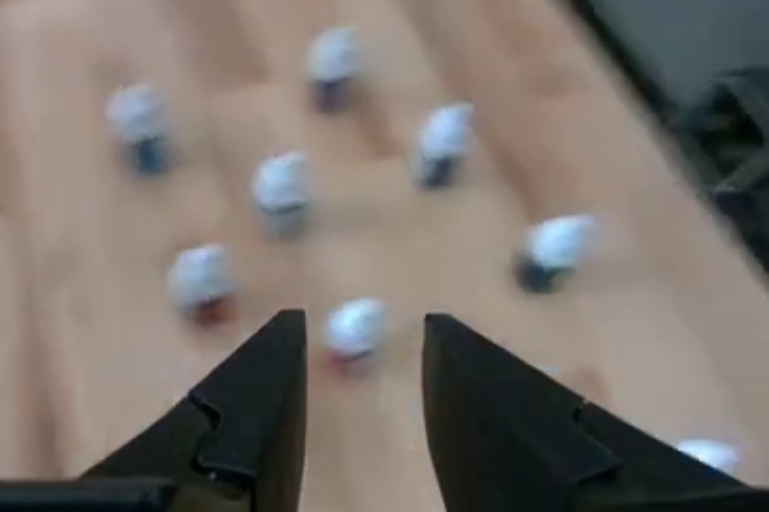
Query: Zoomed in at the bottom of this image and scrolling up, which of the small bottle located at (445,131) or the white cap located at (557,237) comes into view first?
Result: the white cap
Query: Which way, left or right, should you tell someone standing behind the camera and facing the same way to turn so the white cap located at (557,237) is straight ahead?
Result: right
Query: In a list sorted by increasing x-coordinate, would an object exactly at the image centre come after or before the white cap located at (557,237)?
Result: before
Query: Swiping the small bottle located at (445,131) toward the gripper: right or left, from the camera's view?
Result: left
